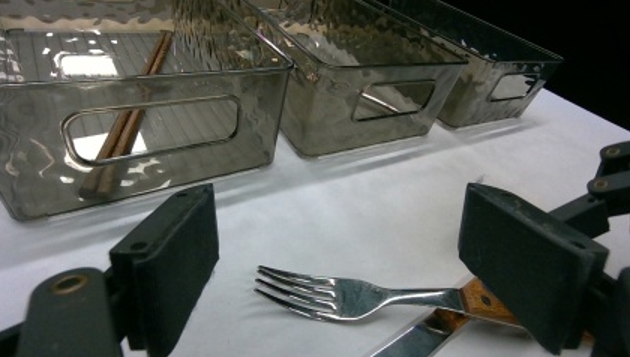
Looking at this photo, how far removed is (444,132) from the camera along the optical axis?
338mm

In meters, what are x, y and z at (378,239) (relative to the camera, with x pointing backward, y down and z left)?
(-0.208, 0.039, -0.041)

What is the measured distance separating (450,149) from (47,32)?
16.25 inches

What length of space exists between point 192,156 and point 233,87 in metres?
0.05

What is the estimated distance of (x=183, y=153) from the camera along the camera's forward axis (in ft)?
0.61

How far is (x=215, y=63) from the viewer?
290mm

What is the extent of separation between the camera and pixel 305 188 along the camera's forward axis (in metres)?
0.23

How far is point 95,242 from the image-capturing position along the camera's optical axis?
16.3 cm

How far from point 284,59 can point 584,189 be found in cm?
31.2

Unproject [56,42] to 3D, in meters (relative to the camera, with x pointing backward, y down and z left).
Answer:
(-0.308, -0.130, 0.248)

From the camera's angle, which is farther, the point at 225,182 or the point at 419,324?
the point at 225,182

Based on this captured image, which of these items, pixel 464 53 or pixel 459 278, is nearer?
pixel 459 278

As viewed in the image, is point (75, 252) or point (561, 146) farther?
point (561, 146)

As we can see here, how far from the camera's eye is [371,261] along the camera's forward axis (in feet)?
0.63

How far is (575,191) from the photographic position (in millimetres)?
307

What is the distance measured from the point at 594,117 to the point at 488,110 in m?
0.26

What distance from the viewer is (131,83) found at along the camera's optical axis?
14.5 centimetres

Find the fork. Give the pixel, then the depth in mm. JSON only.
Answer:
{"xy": [336, 293], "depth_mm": 170}
